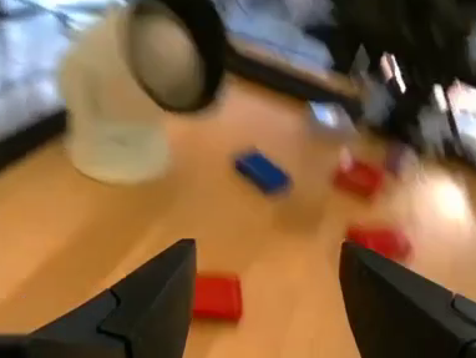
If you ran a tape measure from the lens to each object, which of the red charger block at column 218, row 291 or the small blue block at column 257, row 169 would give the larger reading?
the small blue block
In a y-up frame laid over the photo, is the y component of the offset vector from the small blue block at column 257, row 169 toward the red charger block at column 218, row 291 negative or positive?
negative
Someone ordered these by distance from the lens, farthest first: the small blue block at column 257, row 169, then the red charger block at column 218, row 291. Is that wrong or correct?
correct
